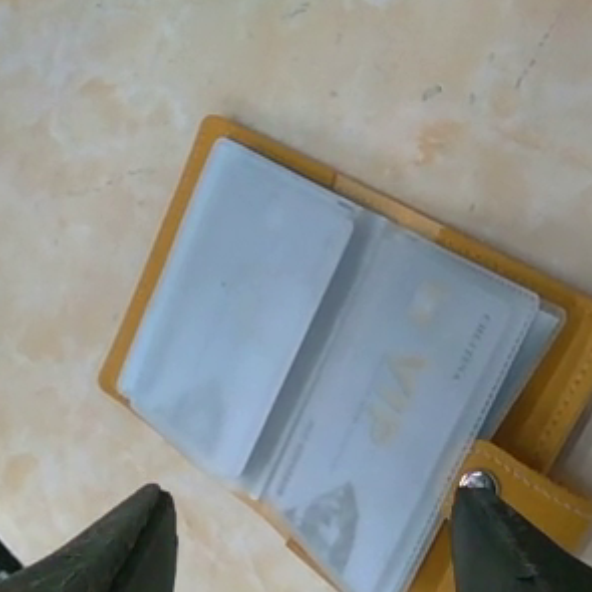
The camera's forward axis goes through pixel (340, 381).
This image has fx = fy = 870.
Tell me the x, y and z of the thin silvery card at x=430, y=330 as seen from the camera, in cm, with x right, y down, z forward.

(2.3, -1.3, 22.6)

